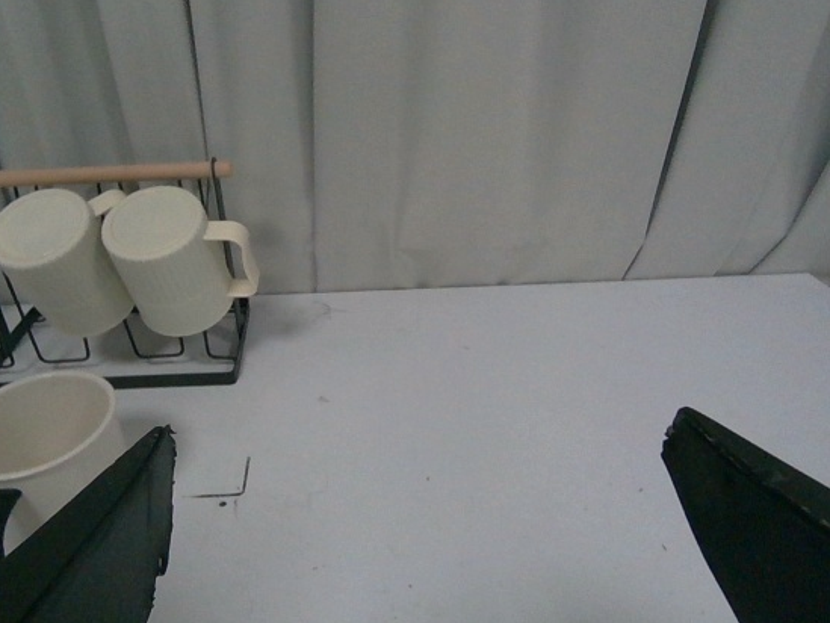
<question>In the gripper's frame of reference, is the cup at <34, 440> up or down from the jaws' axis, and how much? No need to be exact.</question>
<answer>22 centimeters down</answer>
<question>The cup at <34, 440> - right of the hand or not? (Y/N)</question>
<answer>N</answer>
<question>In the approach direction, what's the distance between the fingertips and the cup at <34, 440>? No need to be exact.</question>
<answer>23 centimeters</answer>
